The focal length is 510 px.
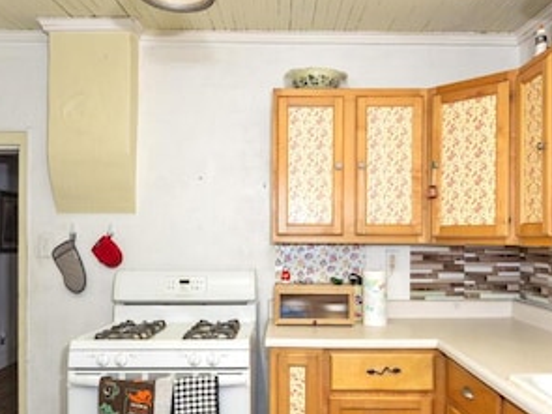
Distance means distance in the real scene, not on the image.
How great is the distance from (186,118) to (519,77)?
1.69 metres

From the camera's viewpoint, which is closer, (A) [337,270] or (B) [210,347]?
(B) [210,347]

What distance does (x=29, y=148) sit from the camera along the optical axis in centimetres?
289

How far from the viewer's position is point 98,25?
2.80 meters

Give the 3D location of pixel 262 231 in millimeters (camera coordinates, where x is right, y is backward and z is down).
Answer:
(-73, -2853, 149)

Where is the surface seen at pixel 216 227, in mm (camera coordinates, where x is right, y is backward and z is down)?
(-339, -2868, 129)

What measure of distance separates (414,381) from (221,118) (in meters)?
1.73

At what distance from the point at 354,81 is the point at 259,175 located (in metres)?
0.76

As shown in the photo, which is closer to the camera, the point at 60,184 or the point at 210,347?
the point at 210,347

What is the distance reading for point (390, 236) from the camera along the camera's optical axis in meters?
2.58

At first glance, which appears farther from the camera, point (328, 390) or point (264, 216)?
point (264, 216)

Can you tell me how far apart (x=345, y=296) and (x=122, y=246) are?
4.18ft

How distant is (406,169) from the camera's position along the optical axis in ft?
8.52

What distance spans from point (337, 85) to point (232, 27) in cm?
67

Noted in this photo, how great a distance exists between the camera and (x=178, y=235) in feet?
9.38

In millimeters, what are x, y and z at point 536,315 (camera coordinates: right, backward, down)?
(1342, -2568, 568)

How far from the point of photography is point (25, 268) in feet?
9.26

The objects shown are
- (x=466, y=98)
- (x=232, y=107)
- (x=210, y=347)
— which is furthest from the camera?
(x=232, y=107)

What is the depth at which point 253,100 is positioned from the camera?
2.92m

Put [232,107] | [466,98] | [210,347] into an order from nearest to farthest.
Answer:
[210,347], [466,98], [232,107]

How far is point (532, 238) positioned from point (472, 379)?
2.23ft

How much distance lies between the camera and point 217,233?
286 cm

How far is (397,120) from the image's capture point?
8.59 ft
